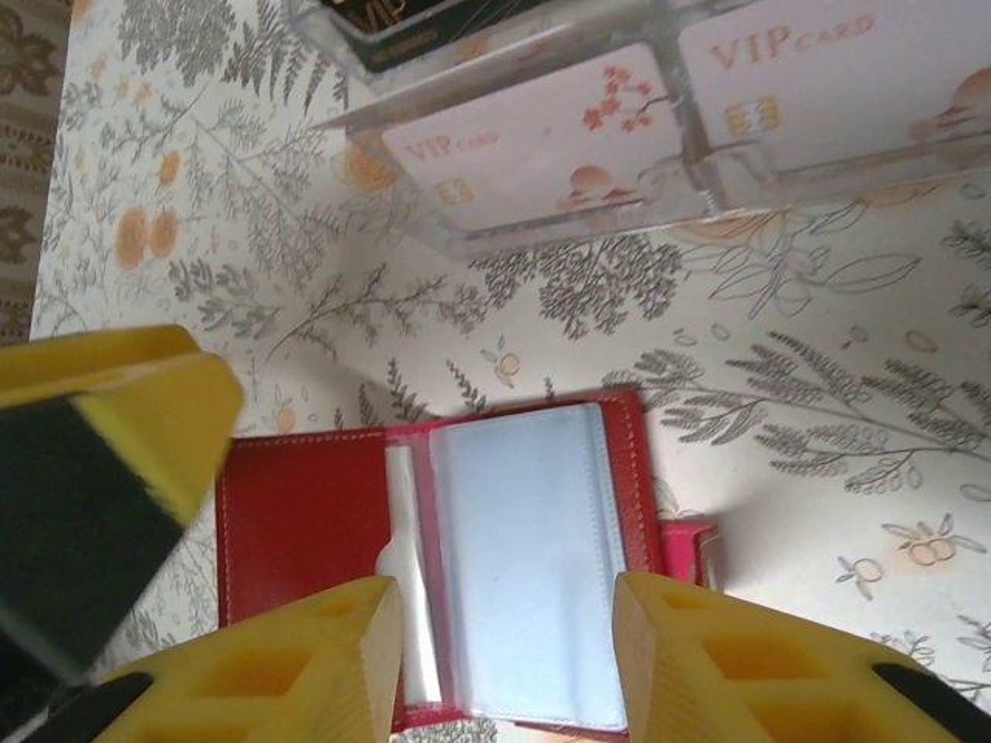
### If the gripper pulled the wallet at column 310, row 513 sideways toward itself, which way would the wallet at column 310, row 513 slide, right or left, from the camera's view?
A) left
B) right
B

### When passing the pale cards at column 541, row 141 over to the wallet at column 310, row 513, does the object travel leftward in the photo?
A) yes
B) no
A

